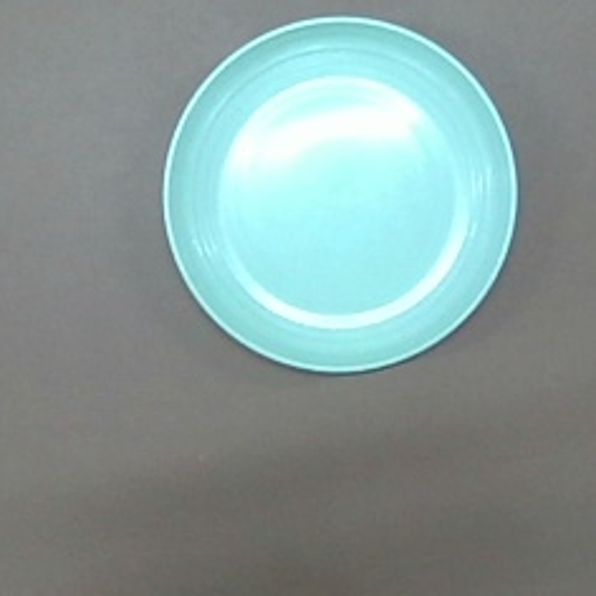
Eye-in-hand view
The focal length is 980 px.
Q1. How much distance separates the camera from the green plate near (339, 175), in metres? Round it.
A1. 0.56

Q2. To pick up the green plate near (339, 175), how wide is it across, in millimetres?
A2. 196

